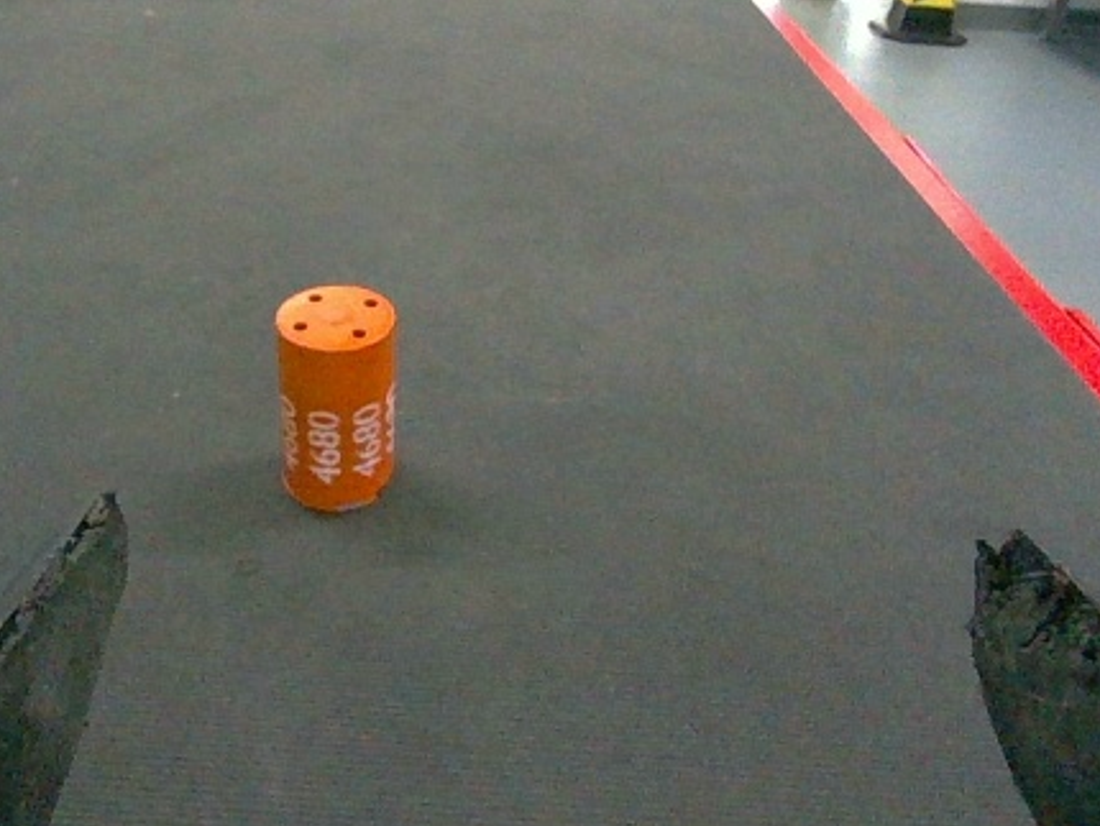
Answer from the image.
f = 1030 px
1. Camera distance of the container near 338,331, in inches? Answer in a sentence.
The container near 338,331 sits 14.5in from the camera.
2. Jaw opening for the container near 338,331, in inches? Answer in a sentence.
A grasp on the container near 338,331 requires a jaw opening of about 1.7in.
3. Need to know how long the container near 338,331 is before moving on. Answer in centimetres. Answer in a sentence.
The real-world length of the container near 338,331 comes to approximately 8.5cm.
